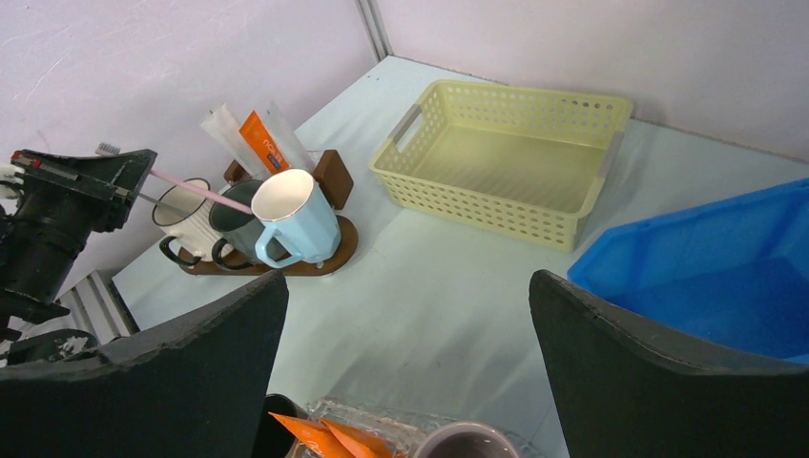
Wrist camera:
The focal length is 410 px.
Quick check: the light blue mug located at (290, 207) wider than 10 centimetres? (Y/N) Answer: N
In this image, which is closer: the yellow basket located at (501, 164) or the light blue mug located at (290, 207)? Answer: the light blue mug
